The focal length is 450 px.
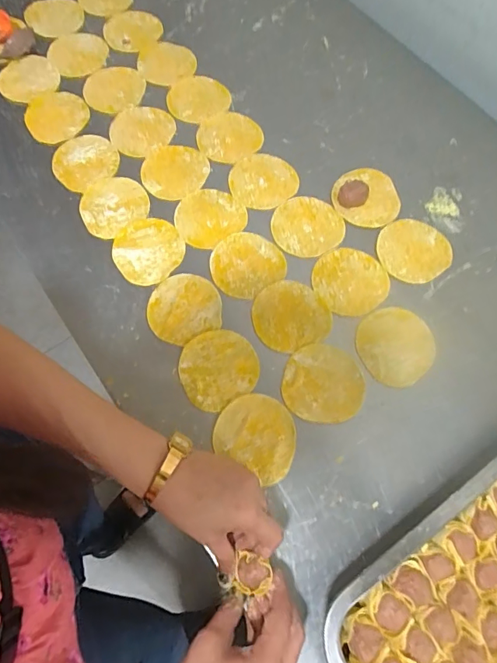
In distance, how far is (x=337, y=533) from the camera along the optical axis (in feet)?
1.425

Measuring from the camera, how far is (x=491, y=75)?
606 mm

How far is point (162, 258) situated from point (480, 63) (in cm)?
50.8

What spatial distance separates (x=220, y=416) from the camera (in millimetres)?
456

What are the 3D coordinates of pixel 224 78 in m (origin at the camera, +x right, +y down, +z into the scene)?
(-0.034, -0.354, 0.608)

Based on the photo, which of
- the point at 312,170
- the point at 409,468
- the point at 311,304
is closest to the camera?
the point at 409,468

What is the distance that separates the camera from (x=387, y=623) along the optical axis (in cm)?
38.6

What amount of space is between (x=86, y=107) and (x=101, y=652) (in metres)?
0.659

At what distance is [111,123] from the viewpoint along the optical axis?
21.35 inches

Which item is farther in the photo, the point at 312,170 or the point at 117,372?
the point at 312,170

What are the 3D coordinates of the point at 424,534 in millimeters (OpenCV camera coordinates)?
(145, 167, 393)

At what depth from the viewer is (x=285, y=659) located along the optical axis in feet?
1.125

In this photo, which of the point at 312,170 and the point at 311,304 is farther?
the point at 312,170

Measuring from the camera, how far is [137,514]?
3.576 feet

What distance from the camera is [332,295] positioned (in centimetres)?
51.1

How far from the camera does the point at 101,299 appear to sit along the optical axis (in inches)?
19.23

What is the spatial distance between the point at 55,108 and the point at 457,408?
2.033ft

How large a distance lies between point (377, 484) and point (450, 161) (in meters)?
0.405

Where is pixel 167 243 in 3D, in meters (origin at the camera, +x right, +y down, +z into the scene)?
(-0.095, -0.104, 0.516)

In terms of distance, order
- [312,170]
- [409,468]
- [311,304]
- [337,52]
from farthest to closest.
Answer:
[337,52], [312,170], [311,304], [409,468]

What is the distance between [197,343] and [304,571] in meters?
0.234

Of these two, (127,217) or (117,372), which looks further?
(127,217)

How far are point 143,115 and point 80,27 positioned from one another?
20.0cm
